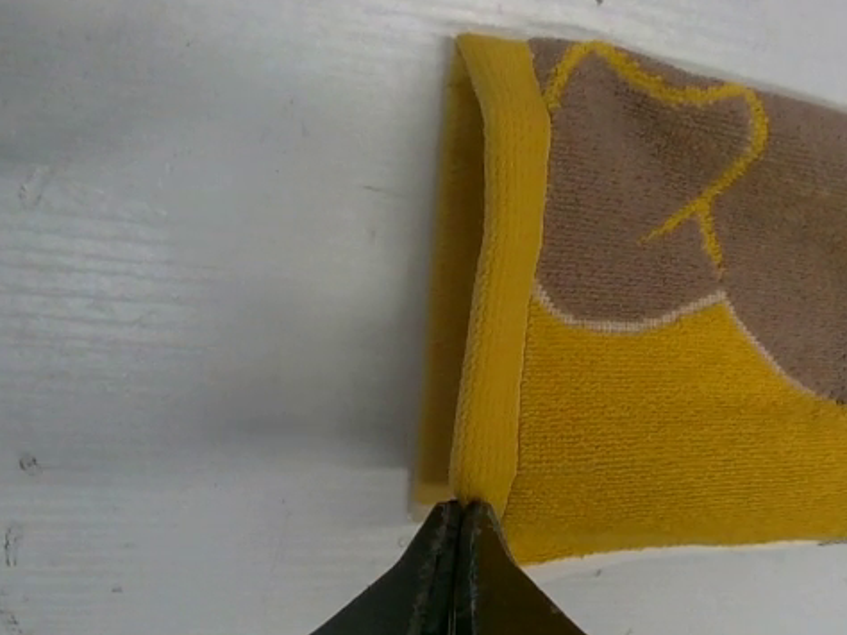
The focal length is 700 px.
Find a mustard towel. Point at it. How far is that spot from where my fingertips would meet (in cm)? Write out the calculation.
Where the fingertips would meet: at (466, 511), depth ~ 14.8 cm
Mustard towel: at (737, 313), depth ~ 18.8 cm
Forward = object depth - fingertip depth = 18.8 - 14.8 = 4.0 cm
Right of the fingertips ~ 7.1 cm
Down from the fingertips ~ -4.7 cm
Distance = sqrt(forward**2 + right**2 + down**2) = sqrt(4.0**2 + 7.1**2 + (-4.7)**2) = 9.4 cm
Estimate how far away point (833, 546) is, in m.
0.252
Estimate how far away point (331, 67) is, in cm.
14.3
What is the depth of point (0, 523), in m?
0.161
